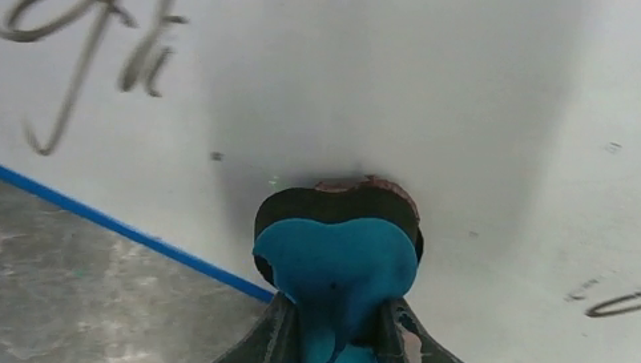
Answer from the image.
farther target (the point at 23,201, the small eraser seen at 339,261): the point at 23,201
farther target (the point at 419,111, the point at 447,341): the point at 447,341
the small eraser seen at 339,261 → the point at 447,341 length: 6.4 cm
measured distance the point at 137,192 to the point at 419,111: 8.0 cm
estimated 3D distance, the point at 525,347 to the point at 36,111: 14.8 cm
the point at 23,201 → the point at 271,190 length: 9.8 cm
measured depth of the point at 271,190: 14.8 cm
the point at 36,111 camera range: 14.9 cm
